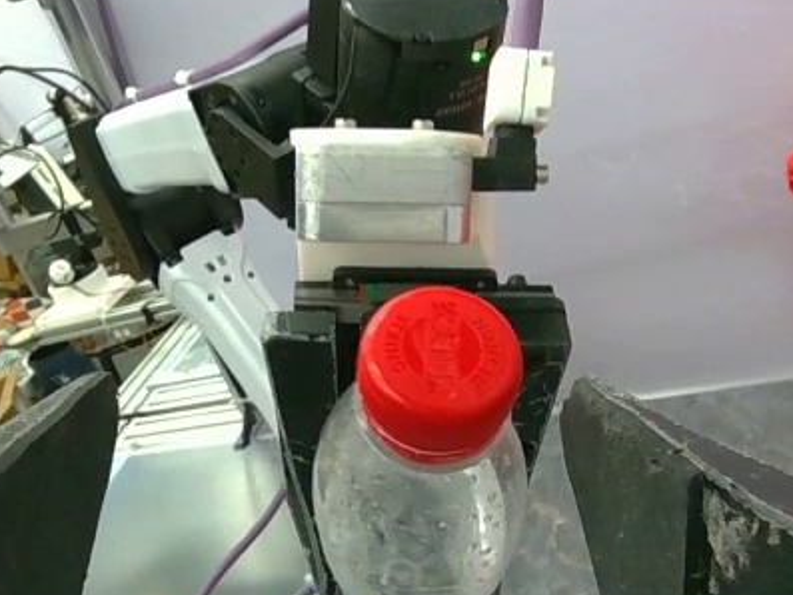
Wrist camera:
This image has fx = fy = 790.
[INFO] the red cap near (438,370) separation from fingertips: 0.8in
